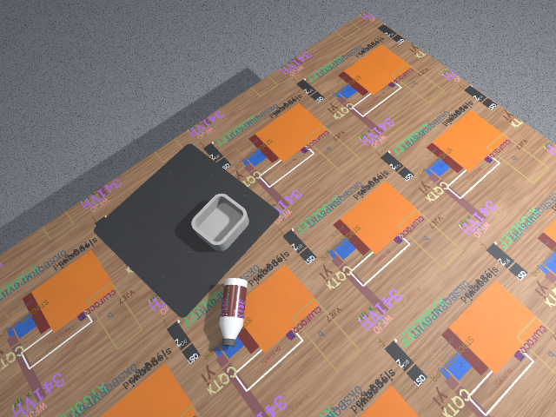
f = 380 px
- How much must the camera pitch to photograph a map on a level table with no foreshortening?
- 25 degrees
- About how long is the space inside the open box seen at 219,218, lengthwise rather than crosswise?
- 3.9 inches
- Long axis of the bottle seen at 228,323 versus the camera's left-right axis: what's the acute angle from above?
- 86 degrees
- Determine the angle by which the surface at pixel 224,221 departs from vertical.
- 90 degrees
